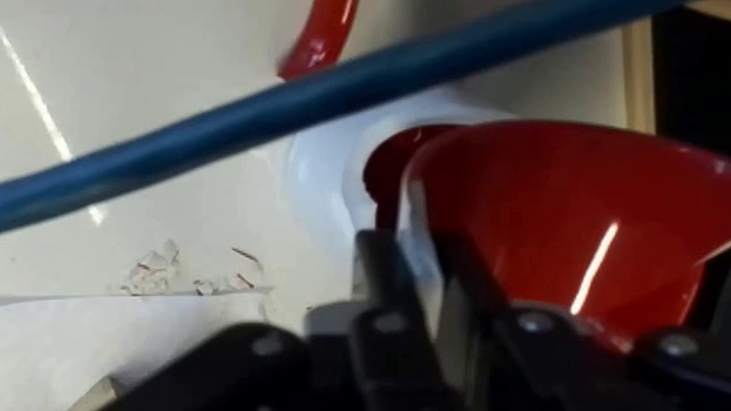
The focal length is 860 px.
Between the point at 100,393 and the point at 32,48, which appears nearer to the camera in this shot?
the point at 32,48

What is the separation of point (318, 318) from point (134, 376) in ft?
0.650

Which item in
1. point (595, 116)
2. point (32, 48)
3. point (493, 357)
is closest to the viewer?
point (493, 357)

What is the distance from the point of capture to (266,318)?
33.0 centimetres

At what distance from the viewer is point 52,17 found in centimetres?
23.6

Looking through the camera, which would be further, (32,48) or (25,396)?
(25,396)

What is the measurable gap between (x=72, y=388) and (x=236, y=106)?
200mm

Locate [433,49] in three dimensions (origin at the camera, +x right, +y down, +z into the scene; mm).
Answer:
(10, -24, 135)

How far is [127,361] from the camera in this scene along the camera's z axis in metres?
0.305

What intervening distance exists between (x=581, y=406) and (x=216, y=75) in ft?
0.627

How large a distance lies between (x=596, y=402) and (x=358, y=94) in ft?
0.187

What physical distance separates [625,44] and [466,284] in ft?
0.743

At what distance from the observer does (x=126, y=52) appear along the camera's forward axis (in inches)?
9.94

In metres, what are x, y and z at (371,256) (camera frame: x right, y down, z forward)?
(0.001, 0.009, 0.155)

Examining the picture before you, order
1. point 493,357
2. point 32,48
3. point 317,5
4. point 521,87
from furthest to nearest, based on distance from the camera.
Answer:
point 521,87
point 317,5
point 32,48
point 493,357

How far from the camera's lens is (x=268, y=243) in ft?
1.031

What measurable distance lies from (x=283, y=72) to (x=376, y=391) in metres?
0.194

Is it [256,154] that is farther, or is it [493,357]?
[256,154]

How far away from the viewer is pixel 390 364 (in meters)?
0.115

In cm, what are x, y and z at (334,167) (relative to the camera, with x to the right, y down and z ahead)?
(-1.0, -1.2, 27.9)

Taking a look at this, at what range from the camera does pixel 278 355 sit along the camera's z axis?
0.124 metres

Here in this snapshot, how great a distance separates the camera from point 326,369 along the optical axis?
0.119 m

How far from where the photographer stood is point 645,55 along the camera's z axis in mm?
356
